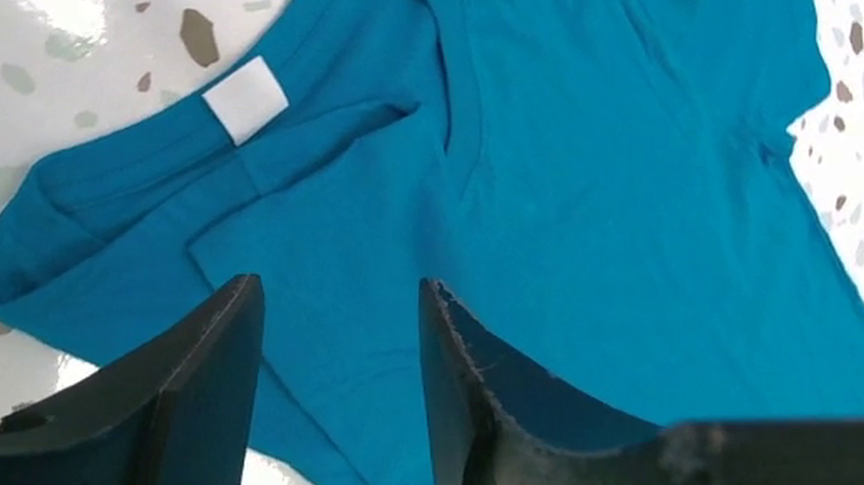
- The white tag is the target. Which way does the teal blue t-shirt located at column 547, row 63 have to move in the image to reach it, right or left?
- left
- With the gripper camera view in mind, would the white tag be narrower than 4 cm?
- yes
